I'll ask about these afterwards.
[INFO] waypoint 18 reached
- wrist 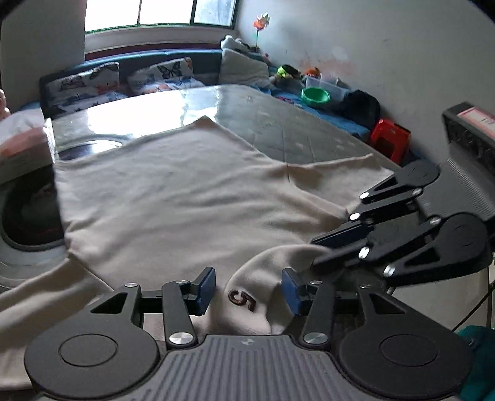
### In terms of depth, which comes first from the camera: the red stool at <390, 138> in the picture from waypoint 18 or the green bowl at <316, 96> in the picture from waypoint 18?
red stool

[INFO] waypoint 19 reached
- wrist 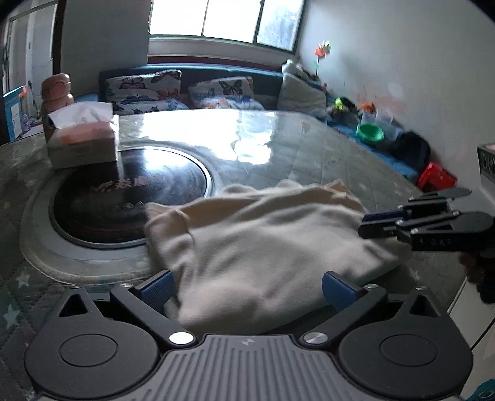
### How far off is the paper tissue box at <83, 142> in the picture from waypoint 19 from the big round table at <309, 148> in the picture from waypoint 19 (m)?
0.45

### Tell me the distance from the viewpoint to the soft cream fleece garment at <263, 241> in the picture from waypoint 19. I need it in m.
0.21

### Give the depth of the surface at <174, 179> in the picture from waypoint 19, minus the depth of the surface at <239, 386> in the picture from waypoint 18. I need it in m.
0.26

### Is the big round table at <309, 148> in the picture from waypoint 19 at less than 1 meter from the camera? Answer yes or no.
Yes.

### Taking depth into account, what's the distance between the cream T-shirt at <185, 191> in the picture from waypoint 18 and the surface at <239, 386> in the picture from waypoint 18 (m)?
0.23

